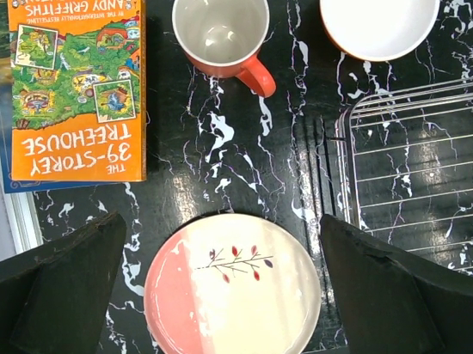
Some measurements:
Operator: How far am I from the orange-and-green paperback book at (76, 29), measured at the fingertips?
Robot: 28 cm.
Operator: What's the depth to the twig motif at (216, 262)?
Robot: 40 cm.
Operator: Side of the twig motif at (216, 262) with respect to the end effector: left or right?
Robot: Left.
Operator: how far is the orange-red mug at (220, 13) in front of gripper along the direction its pointing
Robot: 27 cm.
